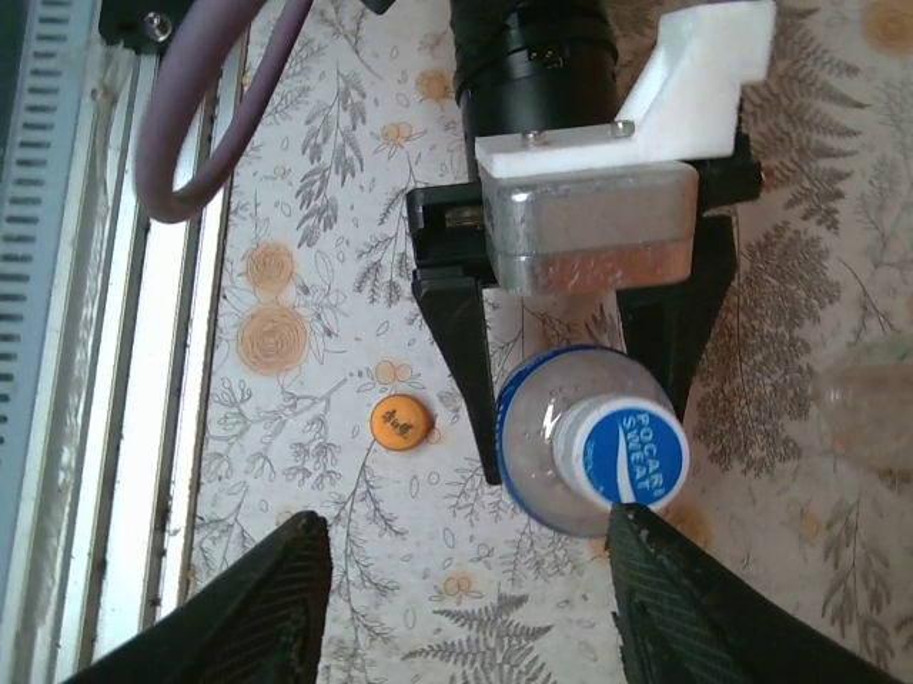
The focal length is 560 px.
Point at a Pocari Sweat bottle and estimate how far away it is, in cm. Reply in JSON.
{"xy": [547, 478], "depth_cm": 16.5}
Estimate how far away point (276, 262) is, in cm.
30.9
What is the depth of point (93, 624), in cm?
28.0
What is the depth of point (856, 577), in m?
0.287
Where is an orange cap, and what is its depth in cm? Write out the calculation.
Pixel: (403, 422)
Edges: (370, 422), (432, 422)
Size in pixels = 432 - 370 = 62 px
Physical size ≈ 3.2 cm
Depth = focal length · physical size / size in pixels = 560 · 3.2 / 62 = 28.9 cm
